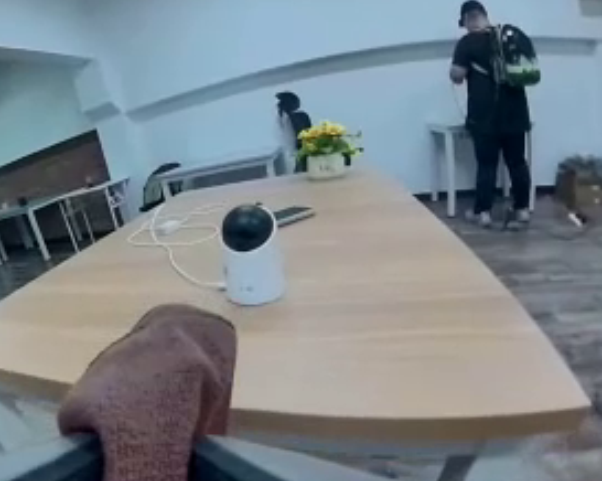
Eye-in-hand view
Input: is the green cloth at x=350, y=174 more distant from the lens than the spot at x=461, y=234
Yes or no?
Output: not in the image
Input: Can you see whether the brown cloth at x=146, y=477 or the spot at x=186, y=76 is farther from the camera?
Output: spot at x=186, y=76
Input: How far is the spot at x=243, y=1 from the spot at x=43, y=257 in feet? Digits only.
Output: 12
